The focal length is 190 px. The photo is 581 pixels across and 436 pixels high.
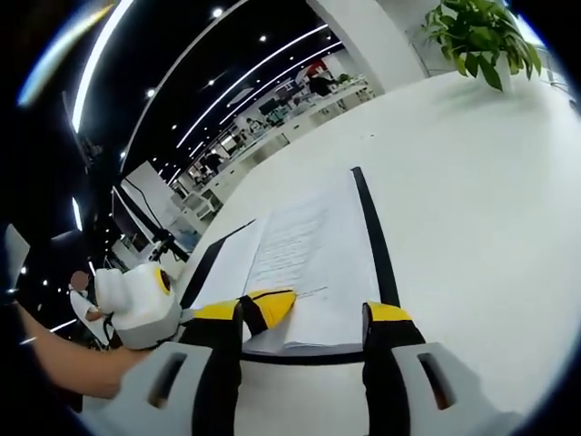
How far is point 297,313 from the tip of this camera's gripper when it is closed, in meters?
0.060

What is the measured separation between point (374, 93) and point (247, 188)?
272.3 cm

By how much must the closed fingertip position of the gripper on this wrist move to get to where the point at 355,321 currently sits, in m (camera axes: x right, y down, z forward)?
(0.043, 0.019, 0.012)

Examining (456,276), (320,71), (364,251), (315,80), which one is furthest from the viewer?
(320,71)

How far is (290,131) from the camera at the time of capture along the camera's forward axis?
7.248 ft

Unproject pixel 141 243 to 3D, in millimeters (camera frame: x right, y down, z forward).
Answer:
(-584, 81, 533)

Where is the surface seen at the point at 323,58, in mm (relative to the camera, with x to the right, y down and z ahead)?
(848, -5452, 4623)

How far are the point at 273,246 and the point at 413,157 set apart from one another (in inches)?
10.76

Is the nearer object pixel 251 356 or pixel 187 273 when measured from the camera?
pixel 251 356

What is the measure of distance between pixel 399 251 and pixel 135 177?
5072mm

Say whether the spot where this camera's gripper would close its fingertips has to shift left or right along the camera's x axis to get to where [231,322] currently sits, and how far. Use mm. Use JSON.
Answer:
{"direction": "left", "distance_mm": 36}

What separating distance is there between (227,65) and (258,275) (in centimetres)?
492.4

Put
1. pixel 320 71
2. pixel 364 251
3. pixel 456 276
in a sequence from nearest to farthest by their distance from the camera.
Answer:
pixel 456 276, pixel 364 251, pixel 320 71

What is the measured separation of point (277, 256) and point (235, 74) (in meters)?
5.371

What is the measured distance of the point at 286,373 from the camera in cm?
14.0

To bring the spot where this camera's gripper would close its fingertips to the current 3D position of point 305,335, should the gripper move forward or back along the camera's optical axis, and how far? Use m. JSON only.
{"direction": "forward", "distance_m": 0.027}

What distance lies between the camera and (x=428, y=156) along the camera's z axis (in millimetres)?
237

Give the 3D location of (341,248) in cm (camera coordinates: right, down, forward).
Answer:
(4.9, 3.0, 21.2)

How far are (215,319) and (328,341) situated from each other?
0.100 metres

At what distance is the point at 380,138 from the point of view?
1.272 ft

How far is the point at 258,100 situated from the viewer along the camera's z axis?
17.677 feet

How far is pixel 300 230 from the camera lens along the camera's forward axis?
0.292m

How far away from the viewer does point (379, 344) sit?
67mm

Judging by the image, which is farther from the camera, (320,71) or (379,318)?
(320,71)

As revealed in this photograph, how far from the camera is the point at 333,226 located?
25.1cm

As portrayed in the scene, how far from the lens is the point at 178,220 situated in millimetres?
3579

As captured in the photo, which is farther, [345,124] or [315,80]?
[315,80]
